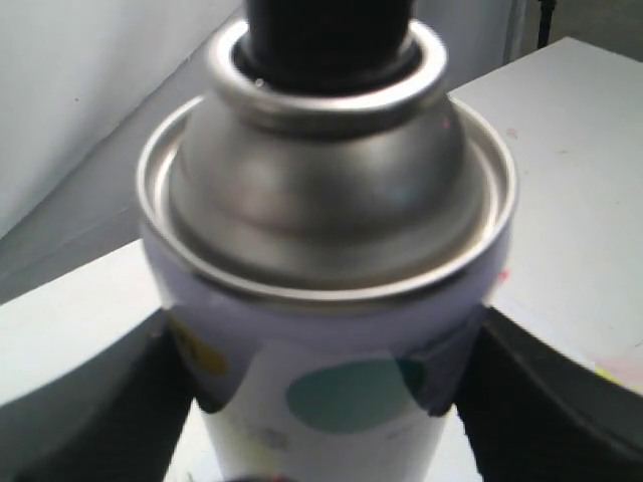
What's the range from the camera to pixel (439,16)? In mm, please. Tell me briefly.

945 mm, roughly.

Distance of pixel (477,62) from the lens? In mm, please. Tell me briefly.

Roughly 1069 mm from the viewpoint.

Seen from the camera, which is farther off, pixel (493,379) or pixel (48,68)? Answer in a sentence.

It's pixel (48,68).

